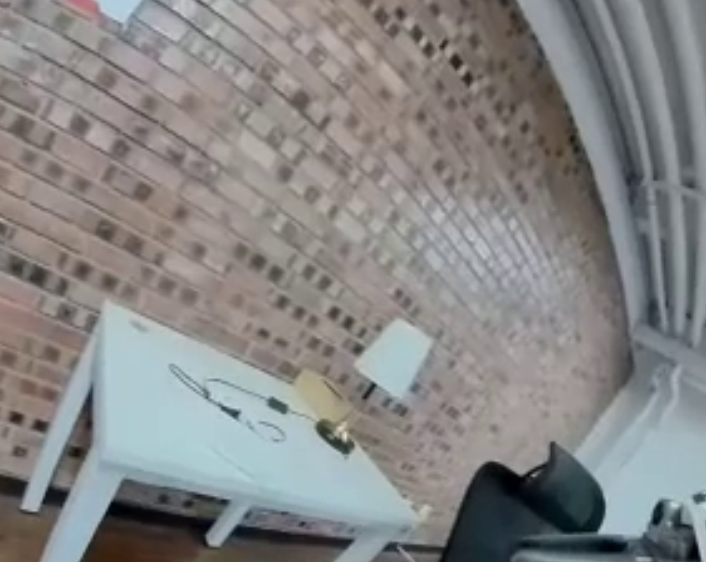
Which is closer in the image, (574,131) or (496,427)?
(574,131)

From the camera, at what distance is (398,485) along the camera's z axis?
1.829m

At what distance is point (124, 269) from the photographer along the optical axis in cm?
86.0

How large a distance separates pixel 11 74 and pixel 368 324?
4.080 feet

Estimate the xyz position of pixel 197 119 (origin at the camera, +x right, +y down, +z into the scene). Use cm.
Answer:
(-35.3, -40.9, 88.1)

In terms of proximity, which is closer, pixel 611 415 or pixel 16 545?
pixel 16 545

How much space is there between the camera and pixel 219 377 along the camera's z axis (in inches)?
33.92

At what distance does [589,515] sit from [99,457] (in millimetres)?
1131

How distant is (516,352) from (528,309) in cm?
23.9

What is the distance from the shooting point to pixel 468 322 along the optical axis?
168.0 centimetres

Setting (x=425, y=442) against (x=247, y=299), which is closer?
(x=247, y=299)

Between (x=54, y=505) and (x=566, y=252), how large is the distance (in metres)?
2.500

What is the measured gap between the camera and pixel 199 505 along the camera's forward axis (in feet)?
3.849

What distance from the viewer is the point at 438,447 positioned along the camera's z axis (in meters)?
1.902

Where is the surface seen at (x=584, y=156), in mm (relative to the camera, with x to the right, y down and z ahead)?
(1110, -634, 1824)

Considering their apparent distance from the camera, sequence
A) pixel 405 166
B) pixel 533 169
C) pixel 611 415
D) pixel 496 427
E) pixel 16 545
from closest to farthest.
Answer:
pixel 16 545 → pixel 405 166 → pixel 533 169 → pixel 496 427 → pixel 611 415

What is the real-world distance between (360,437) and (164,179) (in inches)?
48.93

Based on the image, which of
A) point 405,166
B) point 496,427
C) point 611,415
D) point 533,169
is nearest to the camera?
point 405,166

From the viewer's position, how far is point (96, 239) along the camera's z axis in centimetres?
80.6

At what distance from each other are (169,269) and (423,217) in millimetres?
844

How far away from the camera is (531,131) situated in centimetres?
155.5

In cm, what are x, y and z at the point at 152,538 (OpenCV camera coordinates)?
(-69.8, 89.9, 100.5)

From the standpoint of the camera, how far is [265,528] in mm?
1403
